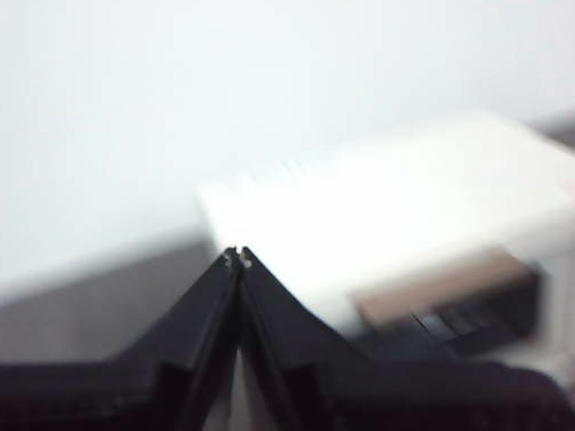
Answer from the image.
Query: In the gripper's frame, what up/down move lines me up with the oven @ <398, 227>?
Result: It's 0.139 meters down in the gripper's frame.
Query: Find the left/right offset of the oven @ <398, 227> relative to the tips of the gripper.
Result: Roughly 0.138 meters right.
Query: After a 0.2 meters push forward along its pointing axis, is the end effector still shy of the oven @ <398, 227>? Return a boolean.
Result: true
